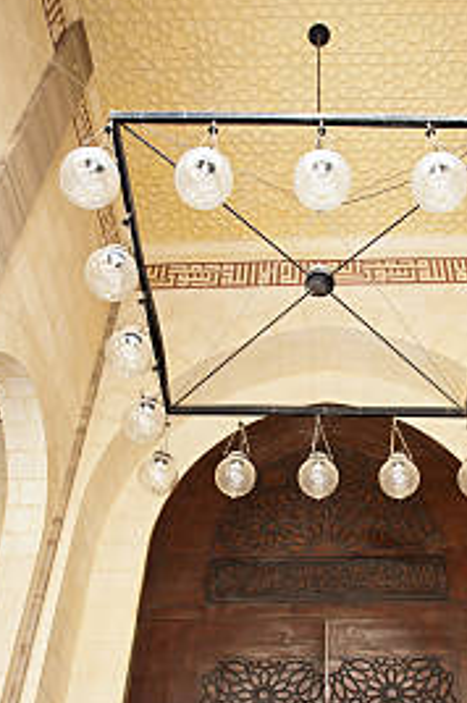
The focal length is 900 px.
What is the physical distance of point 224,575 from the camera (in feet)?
12.9

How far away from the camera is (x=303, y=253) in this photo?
15.5 ft

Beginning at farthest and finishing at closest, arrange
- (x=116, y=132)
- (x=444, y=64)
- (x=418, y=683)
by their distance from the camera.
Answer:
(x=444, y=64) → (x=418, y=683) → (x=116, y=132)

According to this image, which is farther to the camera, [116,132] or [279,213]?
[279,213]

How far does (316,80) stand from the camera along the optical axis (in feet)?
13.7

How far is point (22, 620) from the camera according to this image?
10.6 ft

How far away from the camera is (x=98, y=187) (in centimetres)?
228

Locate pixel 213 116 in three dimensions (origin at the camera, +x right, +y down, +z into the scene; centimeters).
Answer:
(-4, -58, 240)

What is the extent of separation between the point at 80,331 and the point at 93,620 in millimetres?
1275

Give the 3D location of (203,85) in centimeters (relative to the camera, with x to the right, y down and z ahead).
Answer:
(-12, -115, 422)

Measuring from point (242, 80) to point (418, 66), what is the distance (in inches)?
30.4

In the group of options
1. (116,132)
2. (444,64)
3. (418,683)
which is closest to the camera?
(116,132)

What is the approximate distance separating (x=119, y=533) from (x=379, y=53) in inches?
93.8

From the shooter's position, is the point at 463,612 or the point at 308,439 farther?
the point at 308,439

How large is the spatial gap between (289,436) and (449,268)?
1.18 meters

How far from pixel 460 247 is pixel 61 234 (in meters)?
2.04

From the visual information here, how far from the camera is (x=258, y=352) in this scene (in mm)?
4531

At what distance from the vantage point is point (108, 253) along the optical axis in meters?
2.44

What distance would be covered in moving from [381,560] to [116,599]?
117 centimetres

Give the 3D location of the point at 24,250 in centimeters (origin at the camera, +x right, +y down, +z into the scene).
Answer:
(-75, -35, 347)

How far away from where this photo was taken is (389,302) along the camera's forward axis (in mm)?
4522

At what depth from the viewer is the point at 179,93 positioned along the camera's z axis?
14.0ft

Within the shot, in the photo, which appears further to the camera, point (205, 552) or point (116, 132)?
point (205, 552)
